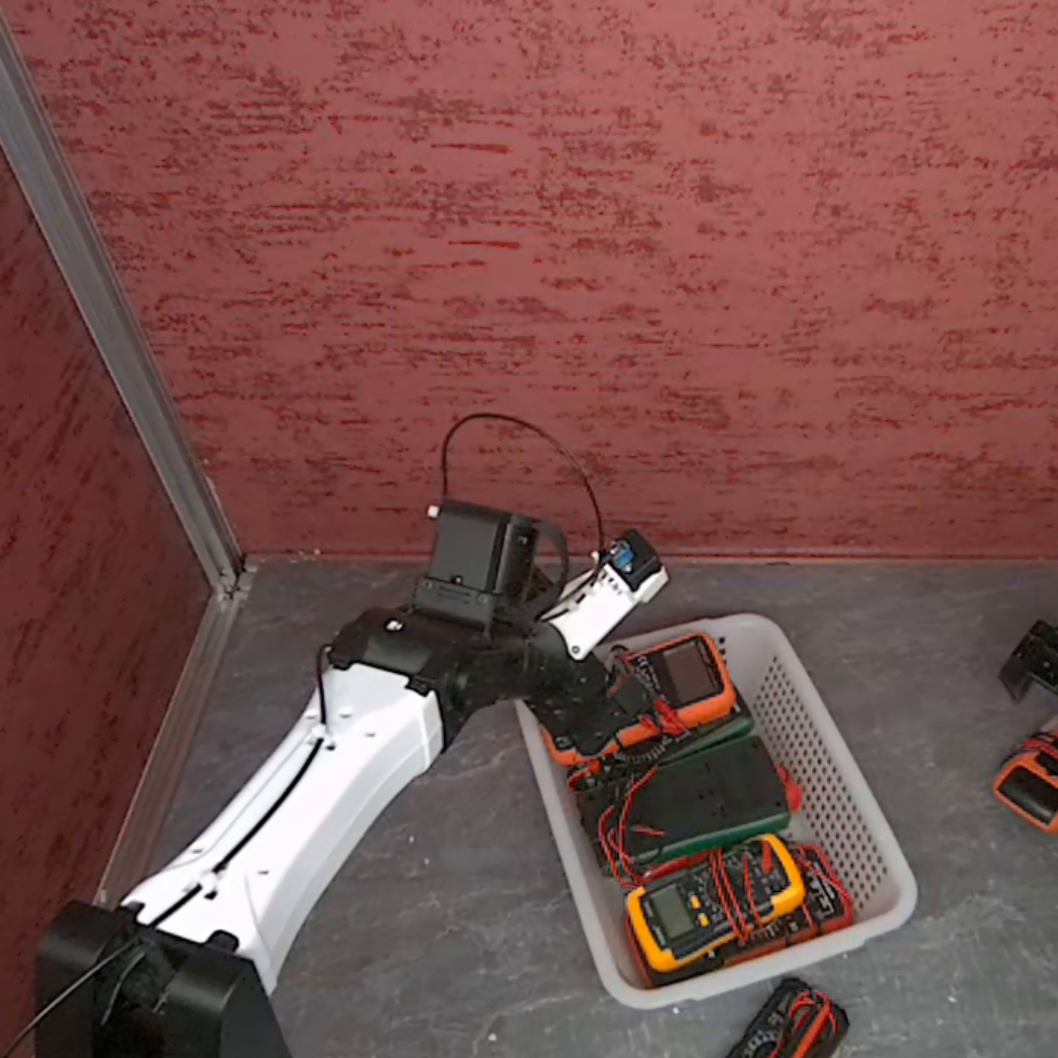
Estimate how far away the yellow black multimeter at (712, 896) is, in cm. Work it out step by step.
Physical size ≈ 14.6 cm
Edges: (632, 936), (792, 856)
Apparent size = √((792 - 632)² + (936 - 856)²) = 179 px
Focal length ≈ 1070 px
Depth = focal length × physical size / apparent size = 1070 × 14.6 / 179 = 87.3 cm
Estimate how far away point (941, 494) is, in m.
1.194
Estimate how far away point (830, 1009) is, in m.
0.873
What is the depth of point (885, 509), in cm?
121.1
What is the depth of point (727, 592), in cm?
120.9
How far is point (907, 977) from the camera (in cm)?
92.4
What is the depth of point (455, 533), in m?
0.652
